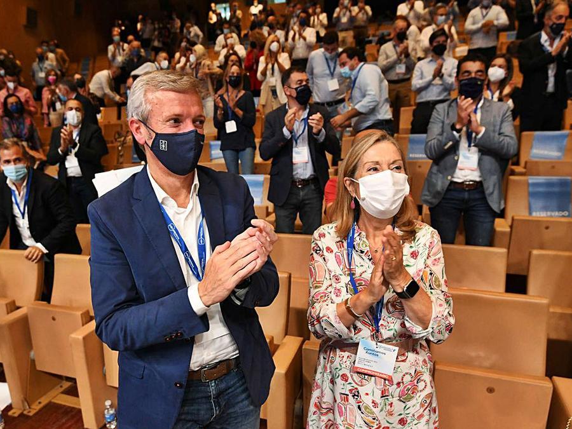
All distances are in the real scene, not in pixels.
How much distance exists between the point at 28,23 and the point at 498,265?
1097 cm

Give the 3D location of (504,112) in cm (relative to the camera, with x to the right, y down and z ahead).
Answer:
(102, -47, 191)

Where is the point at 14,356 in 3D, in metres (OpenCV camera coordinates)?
(-1.24, 0.66, 2.00)

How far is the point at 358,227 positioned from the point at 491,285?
97 cm

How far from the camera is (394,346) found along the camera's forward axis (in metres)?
1.07

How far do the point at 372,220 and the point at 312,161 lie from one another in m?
1.15

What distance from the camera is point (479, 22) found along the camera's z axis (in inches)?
163

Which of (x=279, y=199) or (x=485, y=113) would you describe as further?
(x=279, y=199)

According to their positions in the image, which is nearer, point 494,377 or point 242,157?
point 494,377

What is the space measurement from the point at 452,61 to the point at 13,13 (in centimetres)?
963

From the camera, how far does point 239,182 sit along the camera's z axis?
1011mm

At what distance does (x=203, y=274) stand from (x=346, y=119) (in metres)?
2.09

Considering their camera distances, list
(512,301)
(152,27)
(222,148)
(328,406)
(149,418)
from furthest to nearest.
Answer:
1. (152,27)
2. (222,148)
3. (512,301)
4. (328,406)
5. (149,418)

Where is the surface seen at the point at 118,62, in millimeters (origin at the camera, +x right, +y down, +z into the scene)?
(-2832, -2577, 7279)

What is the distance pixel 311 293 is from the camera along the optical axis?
1155 mm

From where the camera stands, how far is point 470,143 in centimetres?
194

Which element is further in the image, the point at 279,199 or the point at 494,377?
the point at 279,199

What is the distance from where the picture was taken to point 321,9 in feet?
28.7

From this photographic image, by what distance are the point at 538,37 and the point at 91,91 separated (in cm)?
540

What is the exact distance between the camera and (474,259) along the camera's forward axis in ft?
5.99

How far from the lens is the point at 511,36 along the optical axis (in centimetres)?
602

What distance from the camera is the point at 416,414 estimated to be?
1.07m

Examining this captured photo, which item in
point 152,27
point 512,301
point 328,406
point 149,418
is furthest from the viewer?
point 152,27
